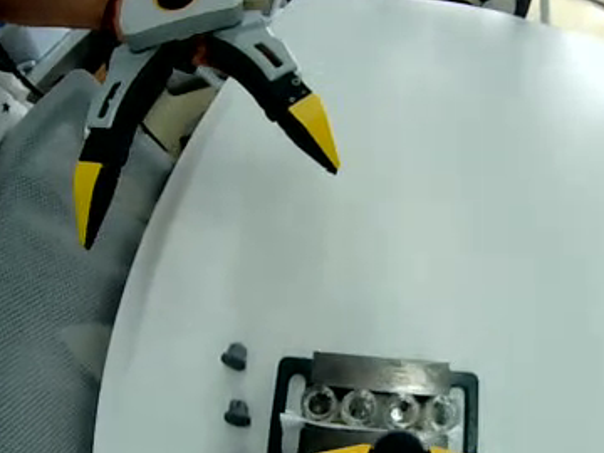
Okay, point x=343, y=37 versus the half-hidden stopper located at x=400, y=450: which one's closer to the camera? the half-hidden stopper located at x=400, y=450
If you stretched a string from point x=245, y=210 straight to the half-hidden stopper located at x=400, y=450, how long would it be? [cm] 25.1 cm
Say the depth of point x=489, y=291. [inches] 9.6 in
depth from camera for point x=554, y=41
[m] 0.476 m
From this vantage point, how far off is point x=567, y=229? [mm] 263 mm
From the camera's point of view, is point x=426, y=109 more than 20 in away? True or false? false
